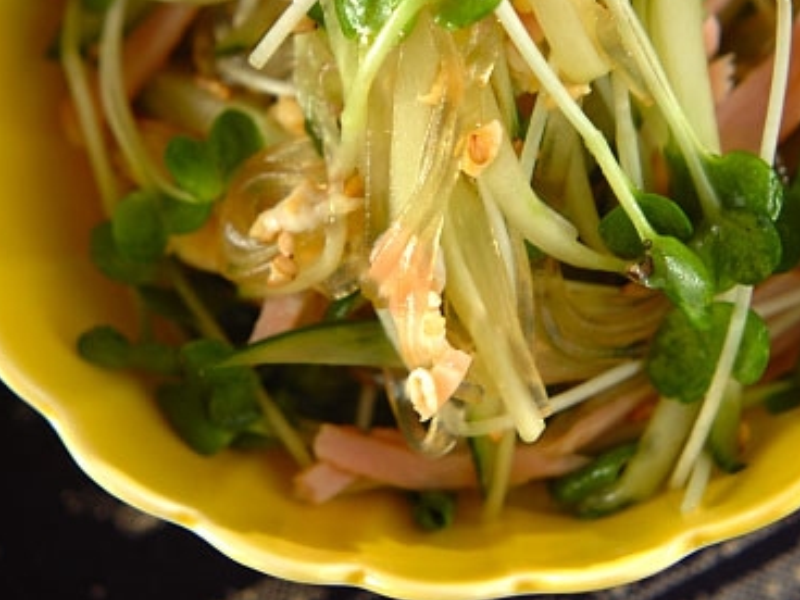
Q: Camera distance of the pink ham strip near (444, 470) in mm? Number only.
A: 288
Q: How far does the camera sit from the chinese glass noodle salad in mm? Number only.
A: 269
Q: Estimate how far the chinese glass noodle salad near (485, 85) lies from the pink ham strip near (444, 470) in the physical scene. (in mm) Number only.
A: 48
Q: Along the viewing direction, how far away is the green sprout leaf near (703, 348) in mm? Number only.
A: 275
